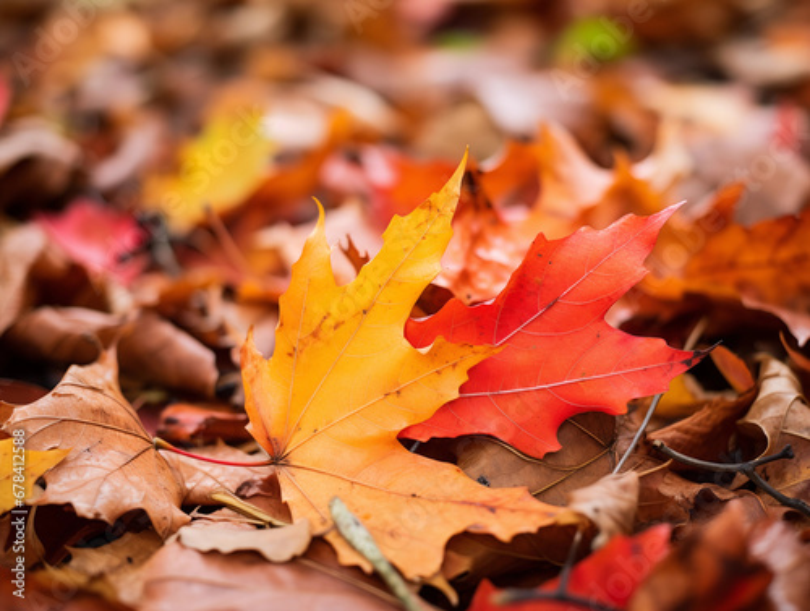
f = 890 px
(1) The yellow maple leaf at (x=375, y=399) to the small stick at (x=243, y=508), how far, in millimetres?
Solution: About 47mm.
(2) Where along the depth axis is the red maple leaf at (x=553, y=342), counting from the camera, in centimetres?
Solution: 24.9cm from the camera.
